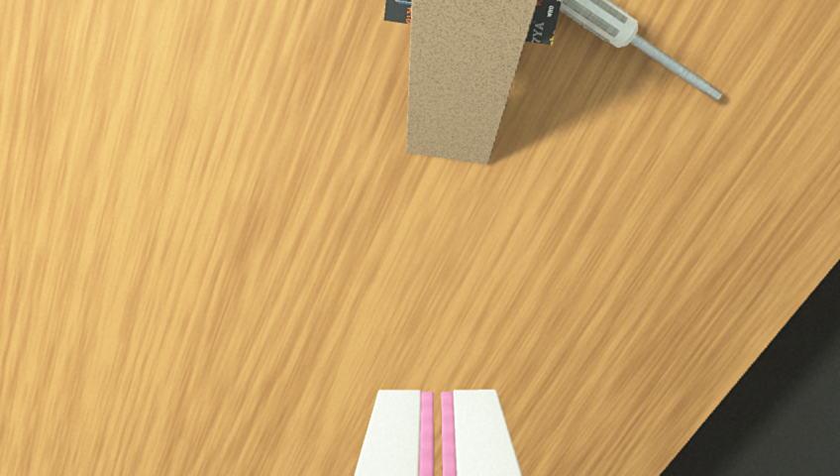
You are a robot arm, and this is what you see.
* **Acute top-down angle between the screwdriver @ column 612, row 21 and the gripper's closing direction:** 32 degrees
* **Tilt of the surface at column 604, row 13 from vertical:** 83 degrees
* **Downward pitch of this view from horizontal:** 66 degrees
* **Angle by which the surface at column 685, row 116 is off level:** 0 degrees
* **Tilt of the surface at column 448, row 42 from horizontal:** 45 degrees
